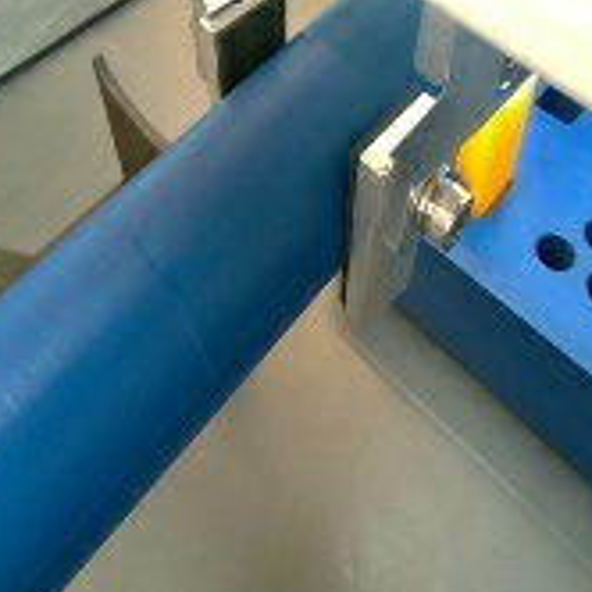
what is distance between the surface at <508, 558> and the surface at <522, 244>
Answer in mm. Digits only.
112
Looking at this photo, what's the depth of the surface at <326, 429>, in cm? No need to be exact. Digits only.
29
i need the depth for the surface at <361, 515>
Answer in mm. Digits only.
263
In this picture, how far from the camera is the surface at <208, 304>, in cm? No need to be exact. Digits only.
10
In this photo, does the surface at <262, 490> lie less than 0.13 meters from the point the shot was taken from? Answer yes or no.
no
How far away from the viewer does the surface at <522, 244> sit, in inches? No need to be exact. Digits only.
11
